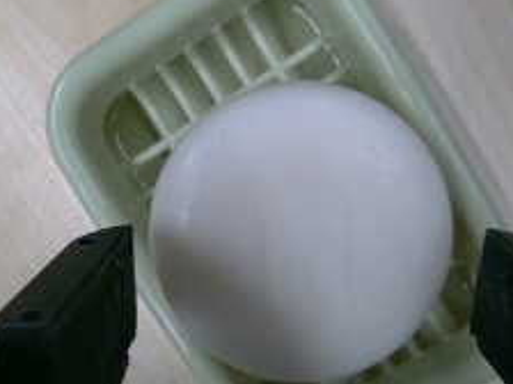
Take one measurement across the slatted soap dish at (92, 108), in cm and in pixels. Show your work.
Actual size ≈ 8.3 cm
Edges: (147, 300), (437, 116)
Size in pixels = √((437 - 147)² + (300 - 116)²) = 343 px
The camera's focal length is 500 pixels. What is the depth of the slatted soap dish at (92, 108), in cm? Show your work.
Depth = focal length × actual size / size in pixels = 500 × 8.3 / 343 = 12.1 cm
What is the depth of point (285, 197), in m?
0.10
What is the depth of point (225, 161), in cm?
10.0
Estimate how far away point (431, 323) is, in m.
0.14
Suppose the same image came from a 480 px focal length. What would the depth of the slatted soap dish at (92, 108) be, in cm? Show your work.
Depth = focal length × actual size / size in pixels = 480 × 8.3 / 343 = 11.6 cm
